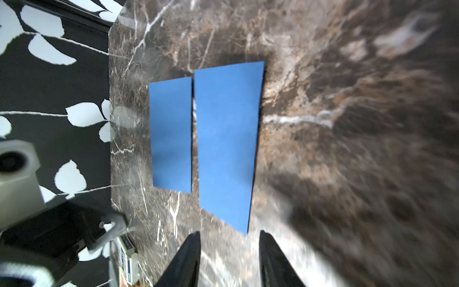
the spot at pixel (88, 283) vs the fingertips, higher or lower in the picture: Lower.
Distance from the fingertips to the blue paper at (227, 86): 4 inches.
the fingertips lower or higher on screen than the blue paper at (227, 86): Lower.
